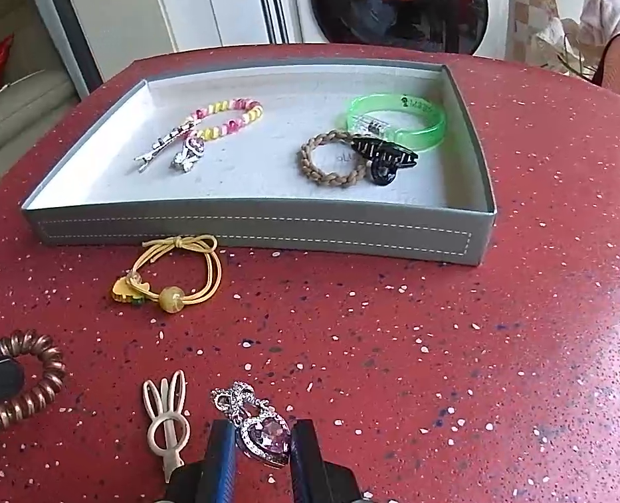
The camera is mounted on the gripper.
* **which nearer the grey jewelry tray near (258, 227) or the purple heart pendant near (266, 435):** the purple heart pendant
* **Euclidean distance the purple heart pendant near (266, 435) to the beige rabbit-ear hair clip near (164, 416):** 2.4 inches
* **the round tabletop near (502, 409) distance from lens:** 6.0 inches
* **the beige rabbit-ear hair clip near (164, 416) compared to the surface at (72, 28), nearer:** the beige rabbit-ear hair clip near (164, 416)
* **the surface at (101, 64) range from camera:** 38.4 inches
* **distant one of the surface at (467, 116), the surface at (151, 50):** the surface at (151, 50)
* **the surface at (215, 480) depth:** 3.0 inches
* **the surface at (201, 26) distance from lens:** 41.5 inches
